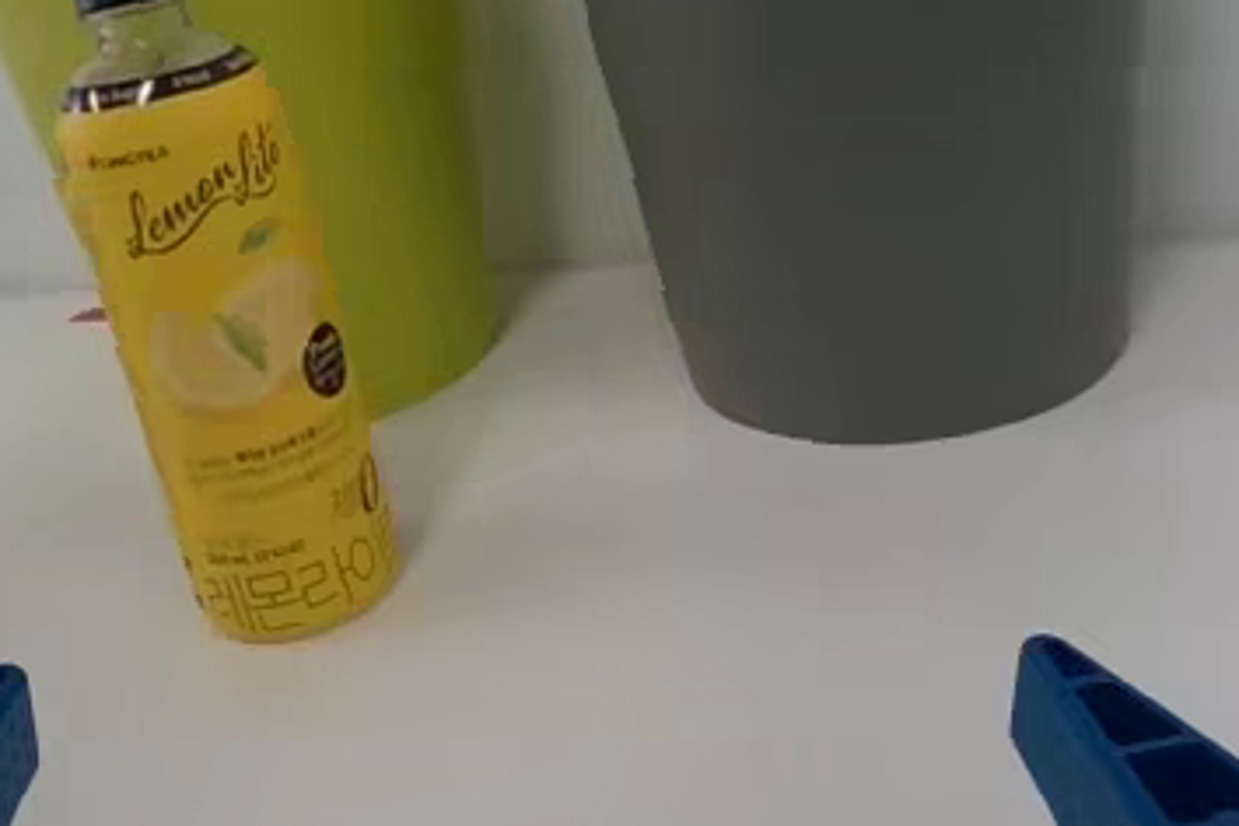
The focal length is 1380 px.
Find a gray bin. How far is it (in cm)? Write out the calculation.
Location: (866, 47)
Opposite edges: (622, 120), (1139, 9)
Span in pixels = √((1139 - 622)² + (120 - 9)²) = 529 px
Actual span ≈ 16.7 cm
Distance from the camera = focal length × actual span / span in pixels = 1380 × 16.7 / 529 = 43.6 cm
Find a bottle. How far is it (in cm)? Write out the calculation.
Location: (183, 187)
Opposite edges: (105, 309), (320, 245)
Span in pixels = √((320 - 105)² + (309 - 245)²) = 224 px
Actual span ≈ 6.1 cm
Distance from the camera = focal length × actual span / span in pixels = 1380 × 6.1 / 224 = 37.6 cm
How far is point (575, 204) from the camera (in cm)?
66.1
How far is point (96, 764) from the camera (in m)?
0.369
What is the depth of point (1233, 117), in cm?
53.9
